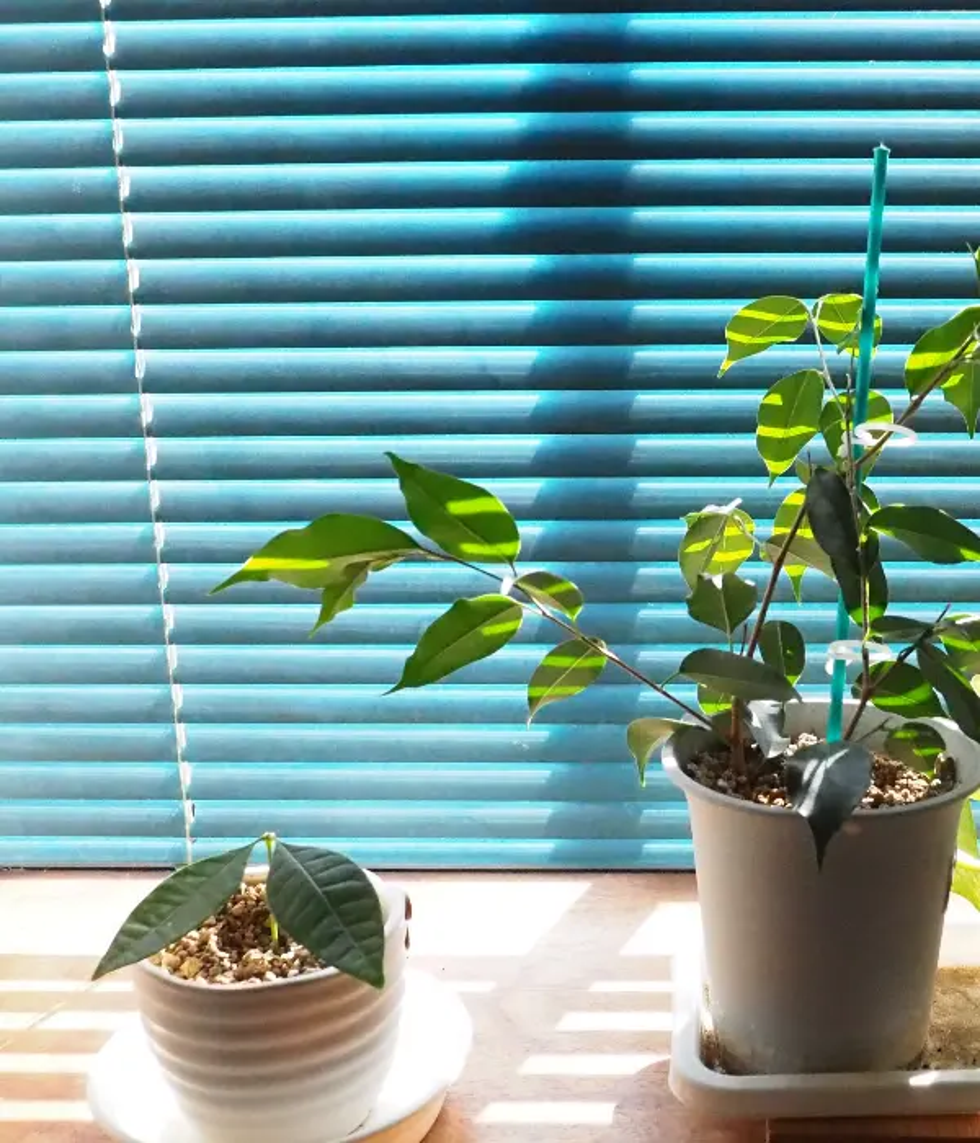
Operator: Estimate the true distance between the white round pot at (x=280, y=1045) and the plant stem at (x=582, y=637).
Robot: 180 millimetres
Operator: Is the camera closer to the spot at (x=619, y=115) than to the white round pot at (x=280, y=1045)? Write 1 for yes and 0 for no.
Robot: 0
Operator: Depth reading at the spot at (x=451, y=126)?
Robot: 828 millimetres
Operator: Tell me how far into the scene the plant stem at (x=582, y=637) sits, measured from the camera.
Robot: 673 millimetres
